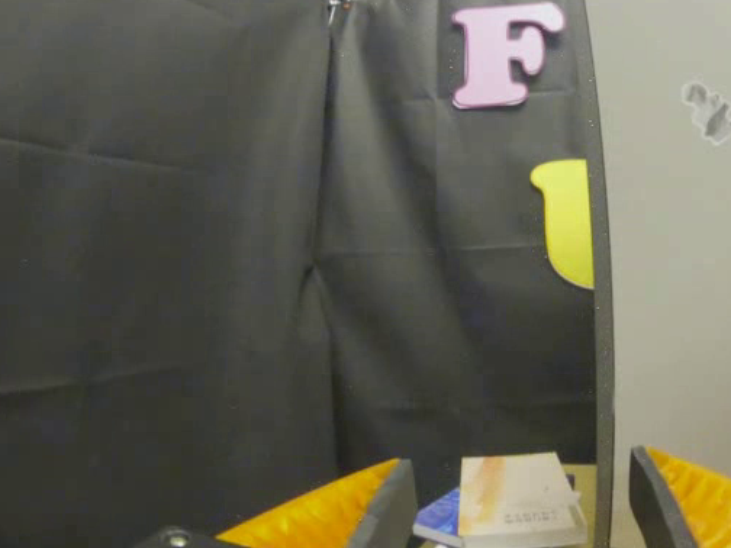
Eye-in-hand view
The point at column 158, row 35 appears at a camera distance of 83.9 cm.
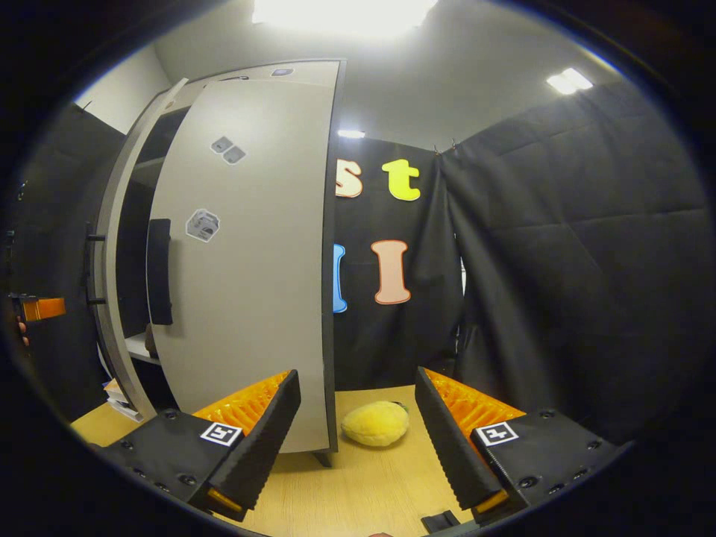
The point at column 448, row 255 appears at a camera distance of 103.6 cm.
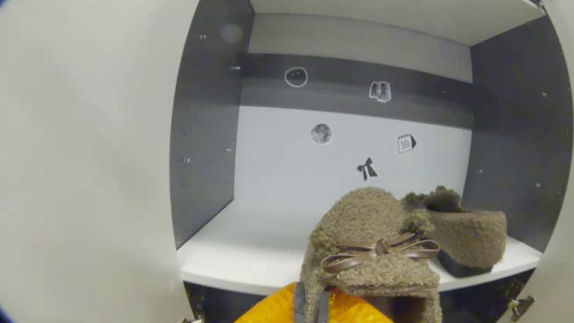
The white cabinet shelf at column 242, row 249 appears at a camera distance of 29.0 cm.
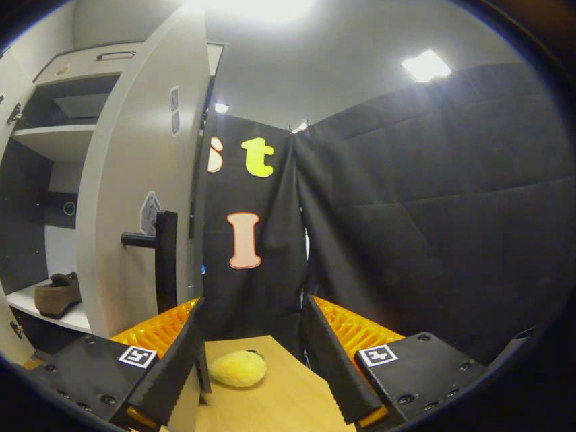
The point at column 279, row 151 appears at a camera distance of 123.4 cm.
